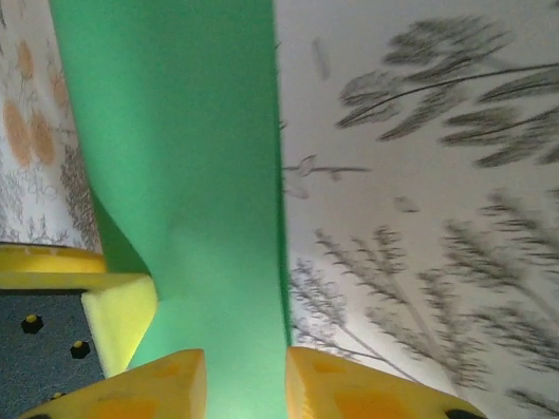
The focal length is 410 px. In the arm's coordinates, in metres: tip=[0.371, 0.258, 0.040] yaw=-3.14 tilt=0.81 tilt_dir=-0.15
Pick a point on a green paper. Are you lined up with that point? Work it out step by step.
Green paper: pixel (166, 38)
Spot straight below the gripper: (318, 318)
Offset right in the image: about -0.055 m
Offset up in the image: about 0.073 m
Image right, in the arm's axes = (cos(yaw), sin(yaw)) = (cos(-3.14), sin(-3.14)) = (-1.000, -0.002)
Image up, in the arm's axes = (-sin(yaw), cos(yaw)) = (0.002, -1.000)
Move = offset right * image right + offset up * image up = -0.055 * (-1.000, -0.002) + 0.073 * (0.002, -1.000) = (0.055, -0.073) m
New position = tip + move = (0.371, 0.258) + (0.055, -0.073) = (0.426, 0.185) m
Length of the move = sqrt(0.055^2 + (-0.073)^2) = 0.091 m
Lined up (within 0.02 m)? 0.091 >= 0.02, so no
